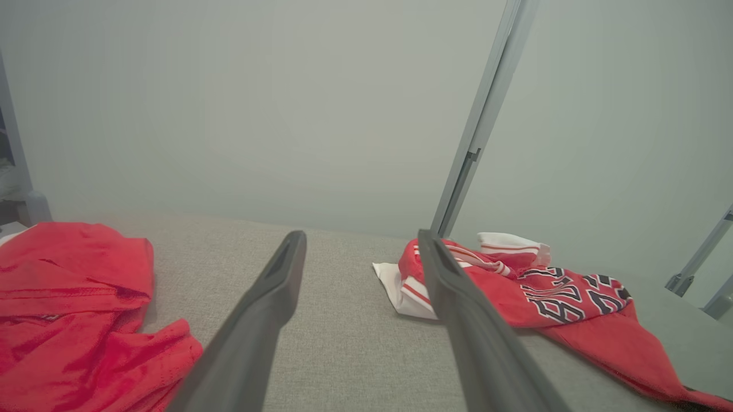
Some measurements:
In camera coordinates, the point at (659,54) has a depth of 0.624 meters.
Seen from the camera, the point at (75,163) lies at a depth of 0.556 meters.
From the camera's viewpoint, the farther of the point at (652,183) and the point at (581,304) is the point at (652,183).
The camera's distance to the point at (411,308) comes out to 0.272 meters.
